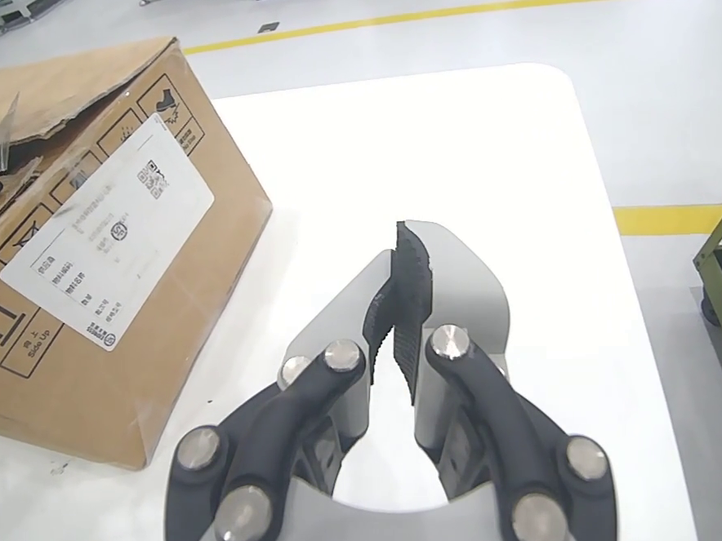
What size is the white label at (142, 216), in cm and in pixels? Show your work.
Physical size ≈ 12.1 cm
Edge pixels: (52, 314), (191, 163)
Size in the image = sqrt((191 - 52)^2 + (314 - 163)^2) = 205 px
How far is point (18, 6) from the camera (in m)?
3.395
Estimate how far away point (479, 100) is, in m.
0.423
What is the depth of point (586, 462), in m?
0.066
